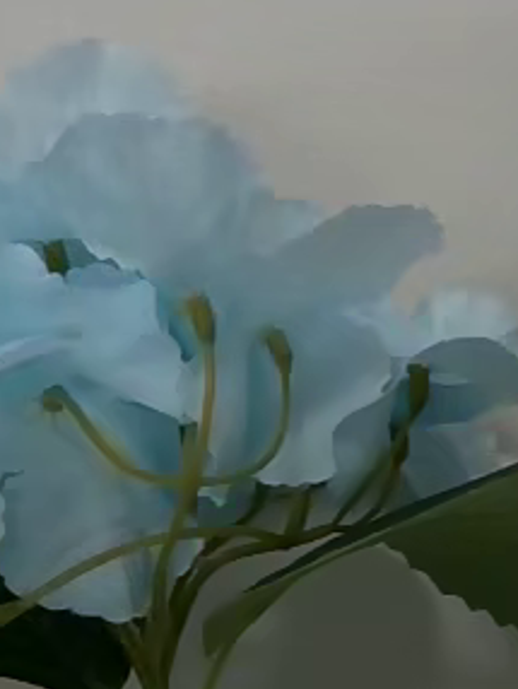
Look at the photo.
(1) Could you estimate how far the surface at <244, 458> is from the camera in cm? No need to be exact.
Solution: 16 cm
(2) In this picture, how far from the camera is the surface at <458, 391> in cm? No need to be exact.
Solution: 17 cm
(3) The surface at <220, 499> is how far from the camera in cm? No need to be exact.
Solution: 16 cm
